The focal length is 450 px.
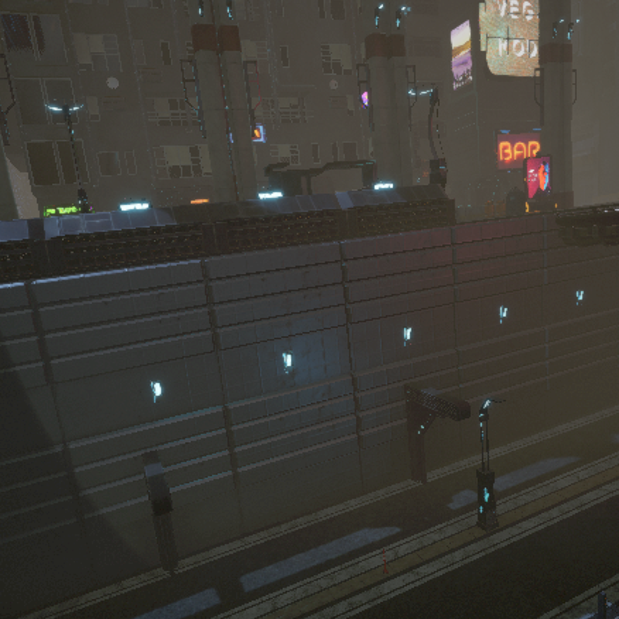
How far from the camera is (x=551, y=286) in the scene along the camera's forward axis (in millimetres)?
25553

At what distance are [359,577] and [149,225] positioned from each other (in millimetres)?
15104

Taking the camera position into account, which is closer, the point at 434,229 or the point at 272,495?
the point at 272,495

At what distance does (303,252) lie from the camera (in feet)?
61.9

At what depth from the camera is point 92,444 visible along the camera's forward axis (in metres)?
16.0

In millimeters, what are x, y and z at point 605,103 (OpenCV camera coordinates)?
(35502, -24740, 57693)

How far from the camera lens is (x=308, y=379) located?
19.8m

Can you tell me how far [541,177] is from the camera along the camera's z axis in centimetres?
3108

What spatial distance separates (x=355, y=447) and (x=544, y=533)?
7956 millimetres

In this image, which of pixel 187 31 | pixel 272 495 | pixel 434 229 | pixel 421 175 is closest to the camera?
pixel 272 495

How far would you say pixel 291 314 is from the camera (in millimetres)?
19004

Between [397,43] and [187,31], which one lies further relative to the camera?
[187,31]

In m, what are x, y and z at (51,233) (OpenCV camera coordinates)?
(-9.20, -2.68, 15.62)

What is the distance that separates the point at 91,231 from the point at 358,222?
11.0 m

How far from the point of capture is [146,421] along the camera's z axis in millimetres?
17185

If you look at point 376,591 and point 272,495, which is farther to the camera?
point 272,495

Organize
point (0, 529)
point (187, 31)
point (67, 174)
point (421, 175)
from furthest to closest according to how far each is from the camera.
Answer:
point (421, 175) → point (187, 31) → point (67, 174) → point (0, 529)

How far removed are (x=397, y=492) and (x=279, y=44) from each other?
27216mm

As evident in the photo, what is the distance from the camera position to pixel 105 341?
15.9 meters

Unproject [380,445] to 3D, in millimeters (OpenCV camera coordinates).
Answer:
(3357, 6567, 21773)

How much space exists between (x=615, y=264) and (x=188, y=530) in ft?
88.4

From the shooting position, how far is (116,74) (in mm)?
25216

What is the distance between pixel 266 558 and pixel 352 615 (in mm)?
4311
